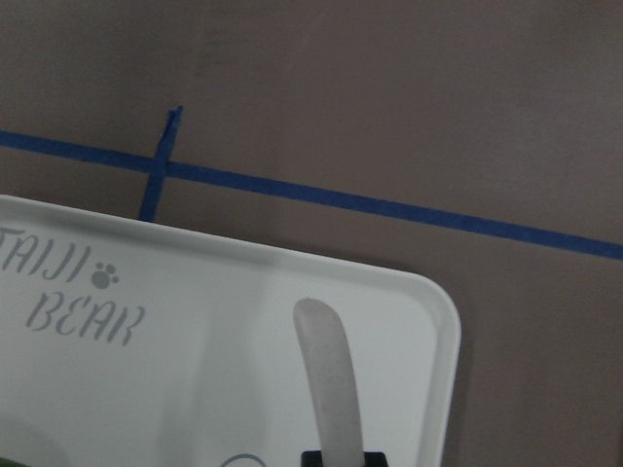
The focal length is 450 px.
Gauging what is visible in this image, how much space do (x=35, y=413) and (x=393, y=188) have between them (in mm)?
247

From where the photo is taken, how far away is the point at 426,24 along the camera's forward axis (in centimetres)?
30.3

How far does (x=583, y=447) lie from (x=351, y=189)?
0.669 ft

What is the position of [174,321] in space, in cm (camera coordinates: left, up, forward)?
(8.1, -5.0, 26.6)

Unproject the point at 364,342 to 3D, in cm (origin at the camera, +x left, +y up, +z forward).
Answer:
(-3.1, -6.3, 26.7)

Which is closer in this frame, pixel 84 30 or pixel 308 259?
pixel 308 259

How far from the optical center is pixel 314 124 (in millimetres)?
290

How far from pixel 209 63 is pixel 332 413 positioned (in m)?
0.240

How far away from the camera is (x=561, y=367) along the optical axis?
270 millimetres

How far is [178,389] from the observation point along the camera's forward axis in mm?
260

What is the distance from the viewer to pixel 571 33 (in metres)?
0.305

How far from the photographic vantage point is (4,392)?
0.256 metres

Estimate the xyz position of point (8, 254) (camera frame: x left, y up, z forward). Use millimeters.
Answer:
(181, -11, 269)

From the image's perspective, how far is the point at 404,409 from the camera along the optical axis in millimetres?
261

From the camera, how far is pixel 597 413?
26.6cm

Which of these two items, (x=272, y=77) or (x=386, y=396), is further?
(x=272, y=77)

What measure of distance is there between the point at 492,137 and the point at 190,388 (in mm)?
242

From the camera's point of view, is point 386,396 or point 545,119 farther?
point 545,119

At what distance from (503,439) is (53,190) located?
30.9 centimetres

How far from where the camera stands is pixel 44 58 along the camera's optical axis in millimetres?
293

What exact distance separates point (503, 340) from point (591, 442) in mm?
77
